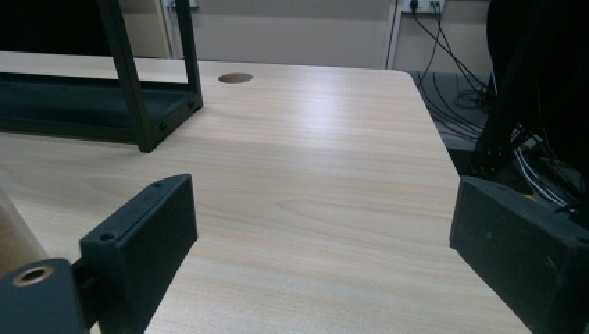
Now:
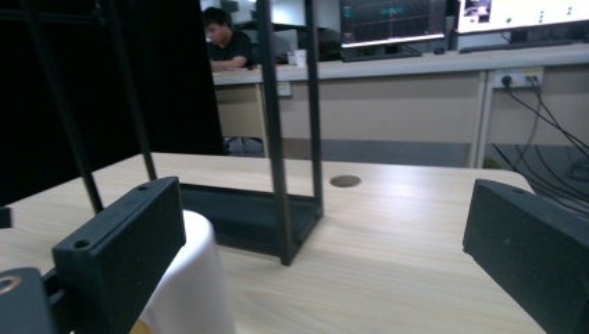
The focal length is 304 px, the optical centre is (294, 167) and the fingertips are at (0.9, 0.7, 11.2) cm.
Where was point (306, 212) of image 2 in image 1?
[176, 99]
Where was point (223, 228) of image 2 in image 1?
[63, 116]
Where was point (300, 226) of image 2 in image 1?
[166, 112]
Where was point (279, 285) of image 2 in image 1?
[133, 171]
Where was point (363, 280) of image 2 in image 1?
[240, 161]
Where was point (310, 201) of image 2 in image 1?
[184, 89]
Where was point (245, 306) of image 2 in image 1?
[83, 193]
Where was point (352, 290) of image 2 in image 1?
[225, 171]
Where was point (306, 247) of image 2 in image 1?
[175, 134]
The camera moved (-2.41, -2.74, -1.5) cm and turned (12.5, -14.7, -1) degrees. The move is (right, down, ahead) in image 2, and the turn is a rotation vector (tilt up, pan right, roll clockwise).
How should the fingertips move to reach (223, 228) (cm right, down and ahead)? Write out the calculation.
In image 1: (63, 116)
Lens distortion: small
Without the rotation = (63, 116) rotated by (-12.5, 14.7, 1) degrees = (170, 183)
Parallax in x = 170 - 223 = -53 px
Pixels from centre = 170 - 294 = -124 px
Depth = (focal length * move right - pixels from centre * move ahead) / parallax = (304 * (-2.41) - (-124) * (-1.5)) / (-53) = (-732.64 - 186) / (-53) = -918.64 / (-53) = 17.3 cm
Right of the camera = (x - centre x) * depth / focal length = (223 - 294) * 17.3 / 304 = -4.0 cm
Down from the camera = (y - centre y) * depth / focal length = (228 - 167) * 17.3 / 304 = 3.5 cm
From the fingertips = (right, down, depth) - fingertips = (-4.0, 3.5, 17.3) - (0.9, 0.7, 11.2) = (-4.9, 2.8, 6.1) cm
Between the fingers? no
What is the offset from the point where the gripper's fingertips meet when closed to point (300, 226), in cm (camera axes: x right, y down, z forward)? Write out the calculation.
In image 1: (166, 112)
Lens distortion: small
Without the rotation = (166, 112) rotated by (-12.5, 14.7, 1) degrees = (252, 179)
Parallax in x = 252 - 300 = -48 px
Pixels from centre = 252 - 294 = -42 px
Depth = (focal length * move right - pixels from centre * move ahead) / parallax = (304 * (-2.41) - (-42) * (-1.5)) / (-48) = (-732.64 - 63) / (-48) = -795.64 / (-48) = 16.6 cm
Right of the camera = (x - centre x) * depth / focal length = (300 - 294) * 16.6 / 304 = 0.3 cm
Down from the camera = (y - centre y) * depth / focal length = (226 - 167) * 16.6 / 304 = 3.2 cm
From the fingertips = (right, down, depth) - fingertips = (0.3, 3.2, 16.6) - (0.9, 0.7, 11.2) = (-0.6, 2.5, 5.4) cm
Between the fingers? no
